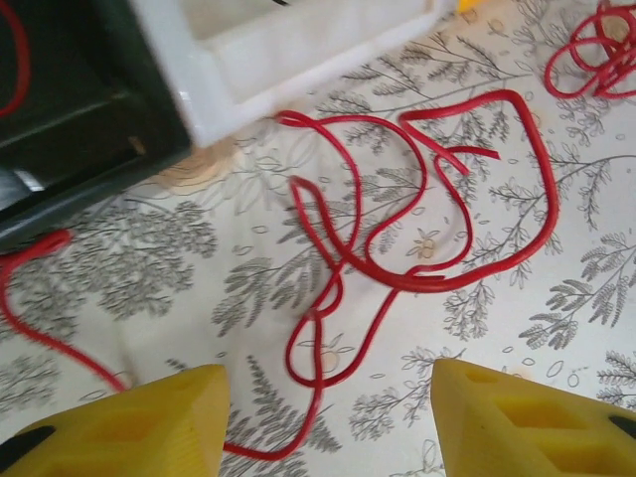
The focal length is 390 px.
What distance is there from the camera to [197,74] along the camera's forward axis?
0.358 ft

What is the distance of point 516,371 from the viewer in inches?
6.76

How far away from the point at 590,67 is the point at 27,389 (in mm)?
293

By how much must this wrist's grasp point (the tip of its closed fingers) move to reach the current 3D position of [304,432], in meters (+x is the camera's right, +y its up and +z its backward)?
(-0.008, -0.037, -0.048)

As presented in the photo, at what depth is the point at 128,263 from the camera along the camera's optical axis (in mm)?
138

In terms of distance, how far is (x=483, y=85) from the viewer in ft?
0.638

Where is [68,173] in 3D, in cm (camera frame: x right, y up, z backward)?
(-7.0, 1.8, -10.6)

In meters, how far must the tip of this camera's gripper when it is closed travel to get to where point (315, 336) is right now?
0.057

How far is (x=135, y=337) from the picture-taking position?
13.5 cm

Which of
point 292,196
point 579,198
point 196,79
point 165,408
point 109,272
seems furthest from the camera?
point 579,198

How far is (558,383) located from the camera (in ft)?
0.578

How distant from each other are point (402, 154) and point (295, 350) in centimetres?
9.7

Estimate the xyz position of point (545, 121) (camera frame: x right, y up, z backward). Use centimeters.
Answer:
(11.7, 6.2, -20.1)

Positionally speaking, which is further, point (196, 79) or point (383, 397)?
point (383, 397)

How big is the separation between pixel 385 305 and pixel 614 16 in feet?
0.747

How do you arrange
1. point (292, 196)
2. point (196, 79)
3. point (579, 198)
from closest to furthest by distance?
point (196, 79)
point (292, 196)
point (579, 198)

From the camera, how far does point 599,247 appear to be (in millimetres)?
196

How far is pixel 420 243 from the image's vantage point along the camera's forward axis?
0.170 meters

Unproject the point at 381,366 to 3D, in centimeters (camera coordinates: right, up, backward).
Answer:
(2.4, -5.1, -15.6)

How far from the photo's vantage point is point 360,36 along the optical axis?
0.138 meters

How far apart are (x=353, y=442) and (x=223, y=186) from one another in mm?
111

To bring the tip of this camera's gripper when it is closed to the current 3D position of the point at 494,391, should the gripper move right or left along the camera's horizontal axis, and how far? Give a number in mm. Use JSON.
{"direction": "right", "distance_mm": 31}

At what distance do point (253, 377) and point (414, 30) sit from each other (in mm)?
147

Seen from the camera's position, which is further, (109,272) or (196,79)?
(109,272)

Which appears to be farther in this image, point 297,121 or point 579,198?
point 579,198

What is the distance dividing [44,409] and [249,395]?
66 millimetres

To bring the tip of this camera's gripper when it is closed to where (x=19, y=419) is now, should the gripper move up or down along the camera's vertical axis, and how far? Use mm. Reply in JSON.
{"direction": "down", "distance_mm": 23}
